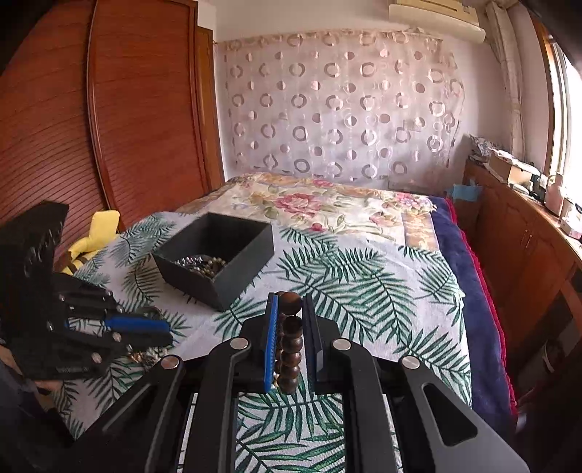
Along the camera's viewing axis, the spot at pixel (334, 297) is 0.268m out.
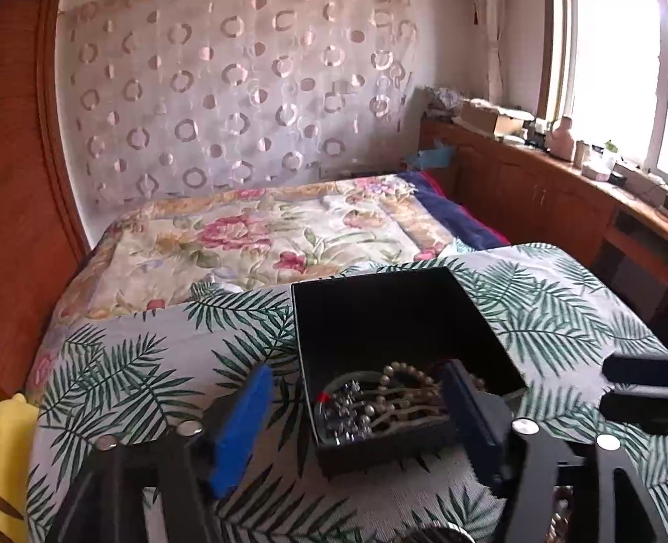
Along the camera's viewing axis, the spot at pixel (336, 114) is 1.826m out.
